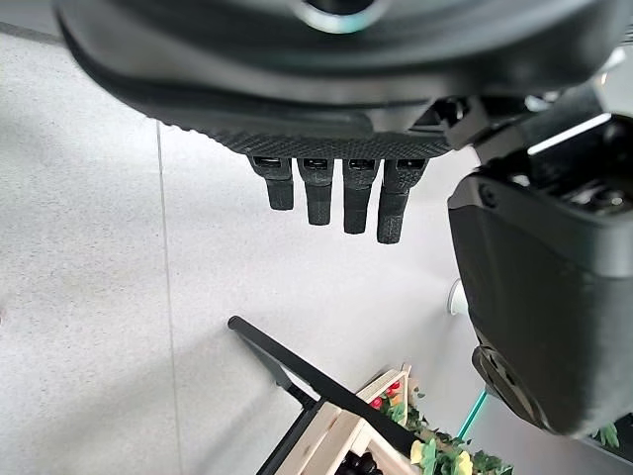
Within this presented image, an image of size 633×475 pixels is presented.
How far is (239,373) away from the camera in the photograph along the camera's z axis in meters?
0.743

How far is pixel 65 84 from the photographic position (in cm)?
41.5

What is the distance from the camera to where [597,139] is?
55 mm

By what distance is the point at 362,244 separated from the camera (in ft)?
3.404

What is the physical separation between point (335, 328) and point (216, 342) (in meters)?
0.436

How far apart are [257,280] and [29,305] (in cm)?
39.5

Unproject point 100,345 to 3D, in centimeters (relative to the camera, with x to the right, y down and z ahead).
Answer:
(-38.9, 16.3, 50.2)

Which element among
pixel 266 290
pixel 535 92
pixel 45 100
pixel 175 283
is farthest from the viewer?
pixel 266 290

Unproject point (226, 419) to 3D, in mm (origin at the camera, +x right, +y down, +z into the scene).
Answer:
(-261, 417, 738)

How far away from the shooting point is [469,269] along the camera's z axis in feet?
0.259

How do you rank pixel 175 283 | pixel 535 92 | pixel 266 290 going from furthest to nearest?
pixel 266 290, pixel 175 283, pixel 535 92

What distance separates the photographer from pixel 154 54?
4.8 cm

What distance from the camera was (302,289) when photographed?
2.795 feet

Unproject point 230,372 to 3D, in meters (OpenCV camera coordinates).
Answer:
(-0.245, 0.297, 0.720)

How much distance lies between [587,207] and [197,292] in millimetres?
656

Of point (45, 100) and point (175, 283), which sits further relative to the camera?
point (175, 283)

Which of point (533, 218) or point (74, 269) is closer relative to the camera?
point (533, 218)

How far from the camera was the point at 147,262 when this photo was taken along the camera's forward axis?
0.534 m

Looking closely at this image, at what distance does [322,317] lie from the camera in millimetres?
951

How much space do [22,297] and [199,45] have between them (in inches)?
22.44

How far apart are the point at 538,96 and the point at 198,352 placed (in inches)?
28.32

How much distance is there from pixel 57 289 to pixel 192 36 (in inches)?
22.41

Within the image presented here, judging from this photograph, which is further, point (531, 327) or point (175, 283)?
point (175, 283)
